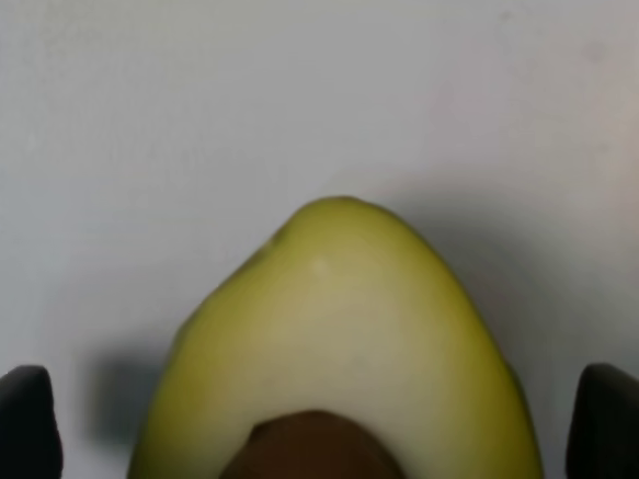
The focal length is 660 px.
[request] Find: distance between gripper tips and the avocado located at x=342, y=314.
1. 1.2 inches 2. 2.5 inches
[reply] 1. 1.2 inches
